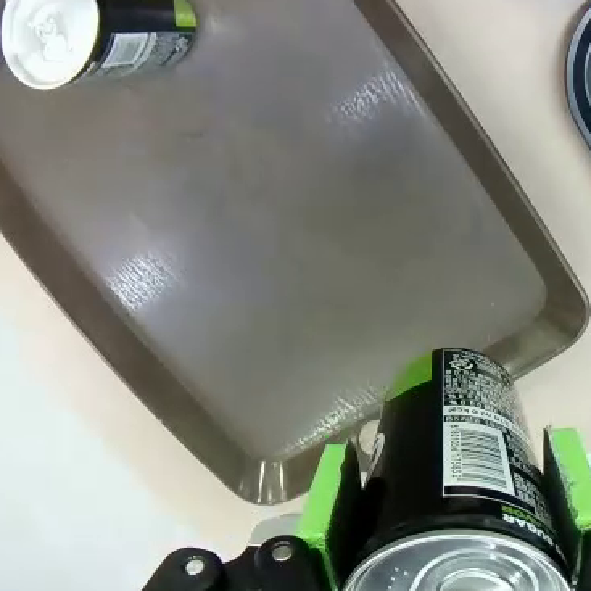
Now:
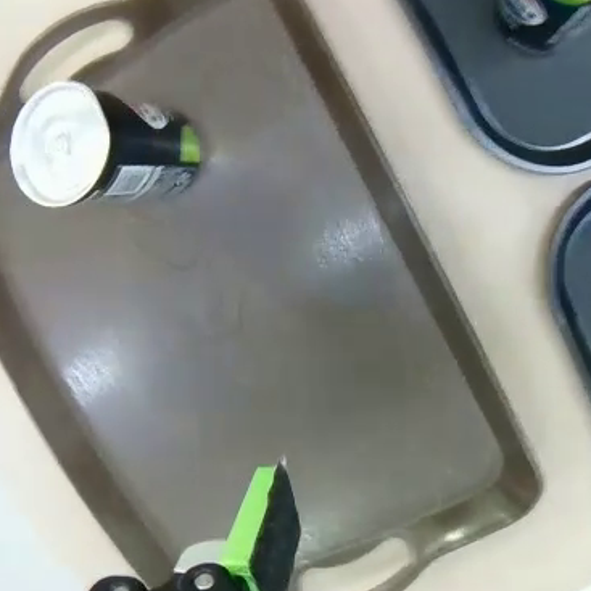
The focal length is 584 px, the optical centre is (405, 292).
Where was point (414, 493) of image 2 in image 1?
[460, 331]
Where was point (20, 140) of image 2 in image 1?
[10, 31]
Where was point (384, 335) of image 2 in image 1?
[408, 171]
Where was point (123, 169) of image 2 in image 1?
[117, 38]
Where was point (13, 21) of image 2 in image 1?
out of view
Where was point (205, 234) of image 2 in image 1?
[214, 98]
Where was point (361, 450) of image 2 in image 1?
[401, 292]
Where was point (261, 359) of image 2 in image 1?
[288, 214]
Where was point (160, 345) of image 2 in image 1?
[185, 218]
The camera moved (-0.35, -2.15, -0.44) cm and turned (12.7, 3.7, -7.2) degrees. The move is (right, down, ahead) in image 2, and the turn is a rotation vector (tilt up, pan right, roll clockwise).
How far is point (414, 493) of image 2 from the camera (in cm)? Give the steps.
In image 1: (460, 331)
Lens distortion: too large to triangulate
Depth ≈ 36.6 cm
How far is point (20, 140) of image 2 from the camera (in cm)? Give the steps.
In image 1: (10, 31)
Lens distortion: too large to triangulate
Depth ≈ 20.5 cm
